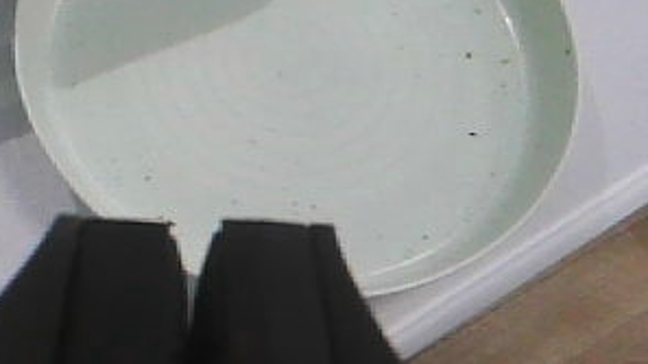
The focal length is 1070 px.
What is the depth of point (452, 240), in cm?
32.9
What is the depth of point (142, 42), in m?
0.362
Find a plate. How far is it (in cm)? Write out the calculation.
Pixel: (284, 25)
Edges: (15, 20), (576, 90)
Apparent span = sqrt((576 - 15)^2 + (90 - 20)^2) = 565 px
True span ≈ 18.3 cm
Depth = focal length * true span / apparent span = 1070 * 18.3 / 565 = 34.7 cm
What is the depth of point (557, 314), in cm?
113.9
